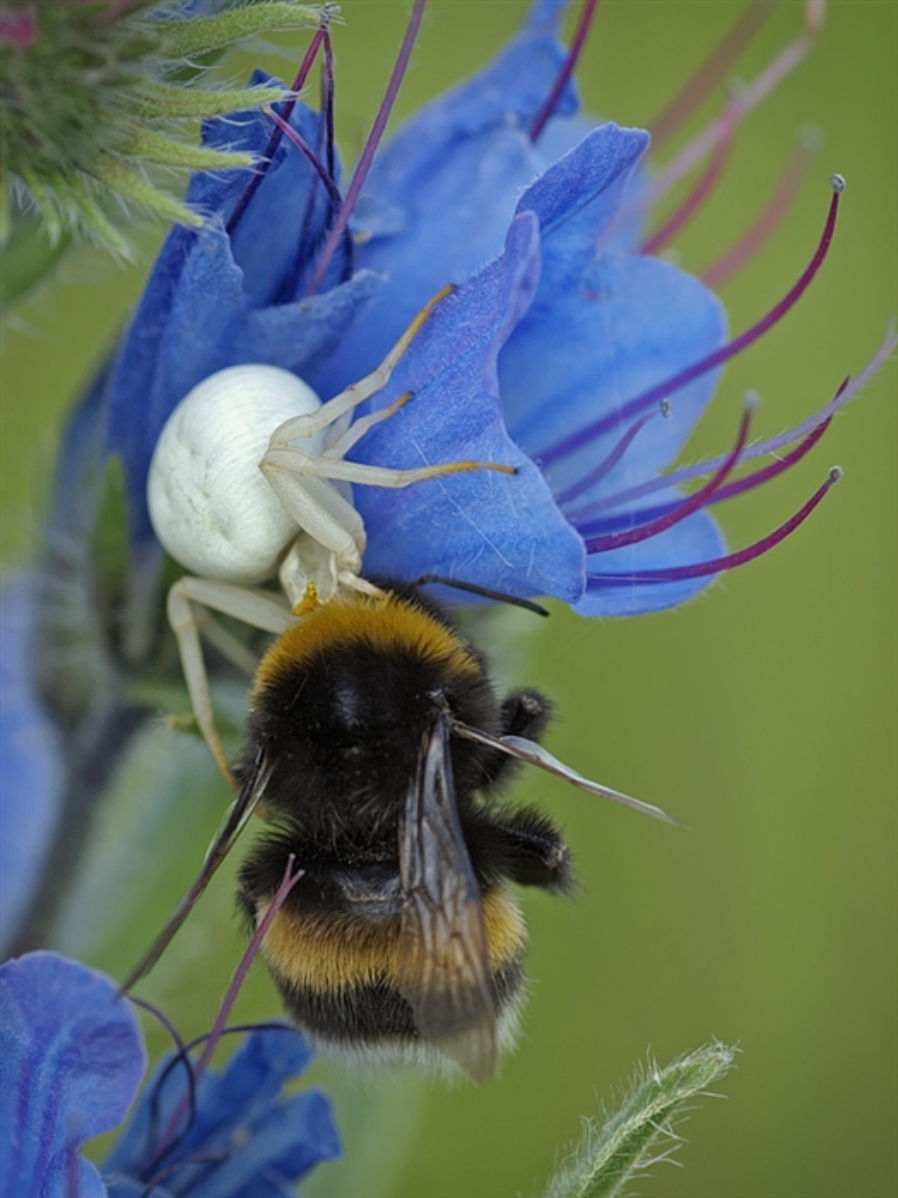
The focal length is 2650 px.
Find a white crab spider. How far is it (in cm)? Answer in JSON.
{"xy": [267, 504], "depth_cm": 8.1}
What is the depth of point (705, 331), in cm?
8.8
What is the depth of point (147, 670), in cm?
9.0
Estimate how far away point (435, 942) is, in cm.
7.1
